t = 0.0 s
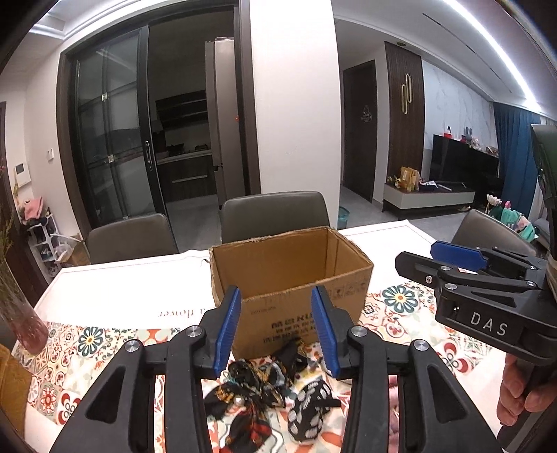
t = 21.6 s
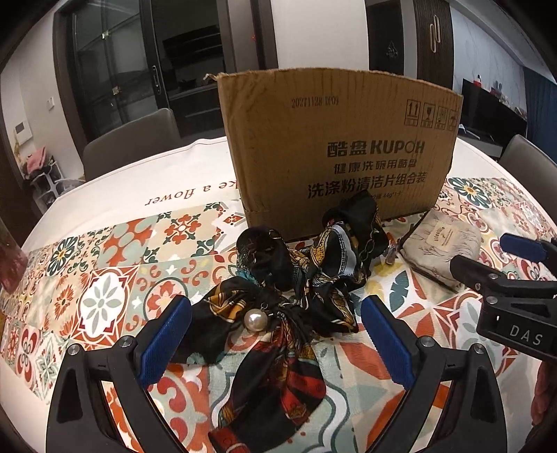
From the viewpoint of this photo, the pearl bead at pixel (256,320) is fourteen centimetres away.
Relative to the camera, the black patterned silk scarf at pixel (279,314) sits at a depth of fourteen centimetres.
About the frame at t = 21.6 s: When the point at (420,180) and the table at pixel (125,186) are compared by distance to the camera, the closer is the point at (420,180).
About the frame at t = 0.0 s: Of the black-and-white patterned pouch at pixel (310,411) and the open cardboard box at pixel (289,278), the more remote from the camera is the open cardboard box.
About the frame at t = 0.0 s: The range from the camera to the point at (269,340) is thirty centimetres.
